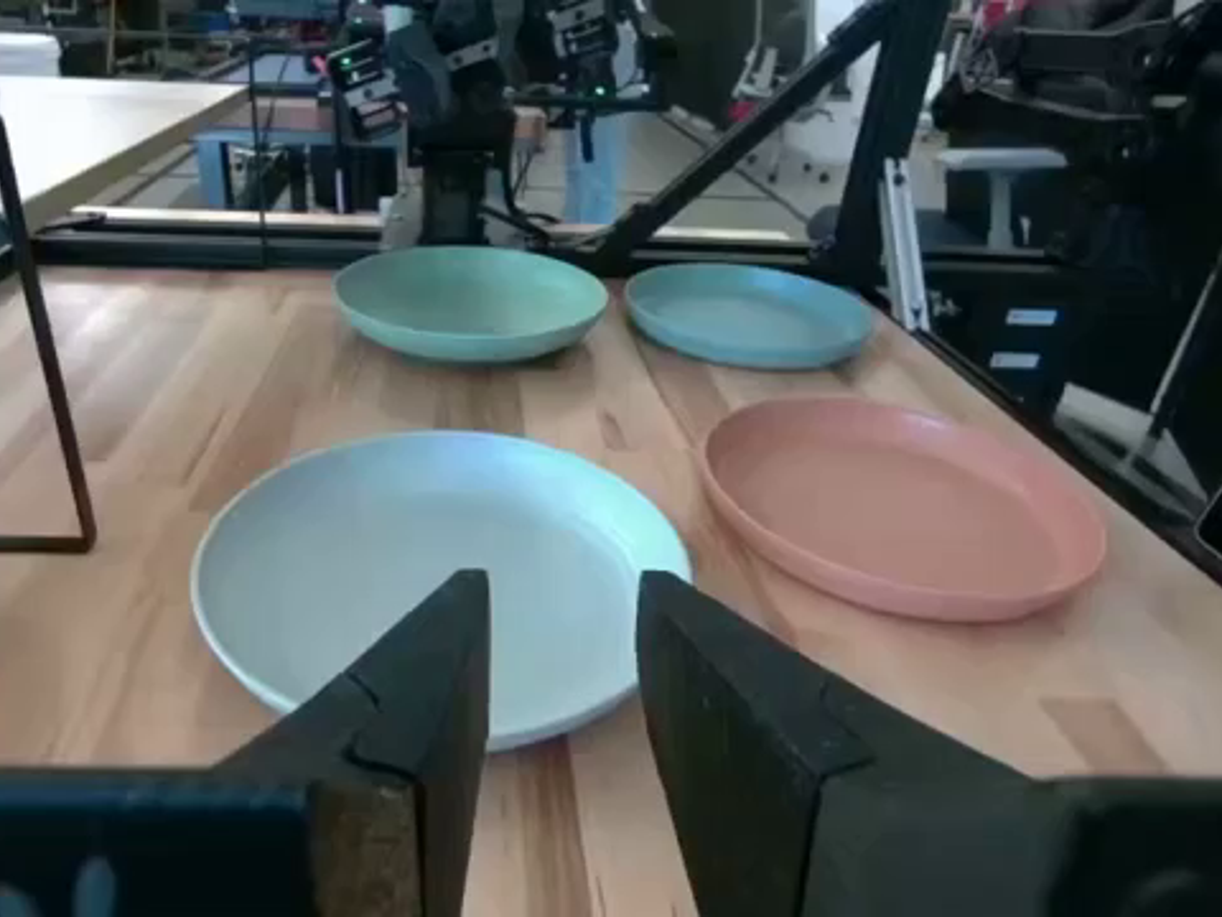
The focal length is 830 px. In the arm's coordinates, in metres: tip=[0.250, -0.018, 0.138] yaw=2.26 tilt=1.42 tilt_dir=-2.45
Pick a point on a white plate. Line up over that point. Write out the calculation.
White plate: pixel (344, 536)
Going straight down, the gripper lands: below the picture
Offset right in the picture: about -0.079 m
Offset up in the picture: about 0.235 m
Picture right, in the arm's axes = (cos(yaw), sin(yaw)) = (cos(2.26), sin(2.26)) = (-0.636, 0.772)
Picture up, in the arm's axes = (-sin(yaw), cos(yaw)) = (-0.772, -0.636)
Move = offset right * picture right + offset up * picture up = -0.079 * (-0.636, 0.772) + 0.235 * (-0.772, -0.636) = (-0.131, -0.210) m
New position = tip + move = (0.250, -0.018) + (-0.131, -0.210) = (0.119, -0.228) m
Length of the move = sqrt((-0.131)^2 + (-0.210)^2) = 0.248 m
Already lined up (within 0.02 m)? 0.248 >= 0.02, so no
